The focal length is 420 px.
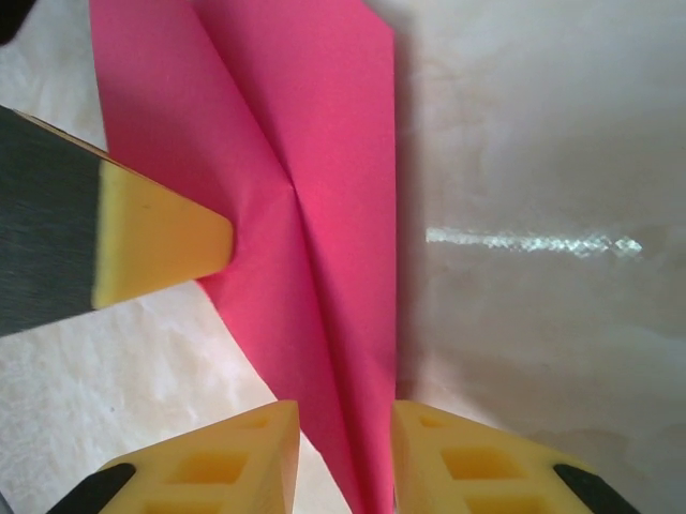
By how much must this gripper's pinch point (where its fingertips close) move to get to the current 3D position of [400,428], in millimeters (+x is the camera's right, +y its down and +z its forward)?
(10, -4, -15)

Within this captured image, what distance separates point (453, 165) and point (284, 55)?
5.5 cm

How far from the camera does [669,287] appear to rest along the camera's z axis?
7.5 centimetres

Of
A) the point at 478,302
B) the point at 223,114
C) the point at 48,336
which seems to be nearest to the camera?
the point at 478,302

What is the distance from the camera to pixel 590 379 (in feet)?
0.275

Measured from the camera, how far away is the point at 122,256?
8.7 centimetres

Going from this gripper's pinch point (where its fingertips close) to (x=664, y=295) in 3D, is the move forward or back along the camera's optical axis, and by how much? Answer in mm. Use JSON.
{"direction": "back", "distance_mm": 18}

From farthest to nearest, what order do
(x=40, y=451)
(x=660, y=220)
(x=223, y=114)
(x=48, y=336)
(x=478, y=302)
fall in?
1. (x=40, y=451)
2. (x=48, y=336)
3. (x=223, y=114)
4. (x=478, y=302)
5. (x=660, y=220)

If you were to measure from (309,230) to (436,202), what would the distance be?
1.34 inches

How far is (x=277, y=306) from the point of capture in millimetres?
116

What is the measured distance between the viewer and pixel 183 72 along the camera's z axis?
0.134m

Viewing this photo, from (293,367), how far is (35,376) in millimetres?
303

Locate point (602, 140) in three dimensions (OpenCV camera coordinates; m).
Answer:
(0.049, -0.023, 0.080)

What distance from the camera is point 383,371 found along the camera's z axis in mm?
105

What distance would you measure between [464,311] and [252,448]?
0.185 ft

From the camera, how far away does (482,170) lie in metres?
0.094

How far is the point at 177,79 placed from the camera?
0.442ft

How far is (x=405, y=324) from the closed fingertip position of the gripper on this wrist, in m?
0.029

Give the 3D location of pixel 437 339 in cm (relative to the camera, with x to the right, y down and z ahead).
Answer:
(2.3, 1.9, 10.4)

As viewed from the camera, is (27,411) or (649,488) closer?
(649,488)

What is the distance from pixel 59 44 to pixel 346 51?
0.221m

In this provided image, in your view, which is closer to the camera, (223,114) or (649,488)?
(649,488)

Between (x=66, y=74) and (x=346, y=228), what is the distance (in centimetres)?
22.3

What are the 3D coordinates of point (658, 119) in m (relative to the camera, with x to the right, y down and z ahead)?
(0.056, -0.025, 0.074)

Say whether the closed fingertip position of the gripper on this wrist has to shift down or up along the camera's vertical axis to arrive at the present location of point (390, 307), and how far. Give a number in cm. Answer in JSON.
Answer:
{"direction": "up", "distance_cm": 2.4}

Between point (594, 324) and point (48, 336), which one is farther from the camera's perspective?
point (48, 336)

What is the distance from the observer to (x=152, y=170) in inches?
5.52
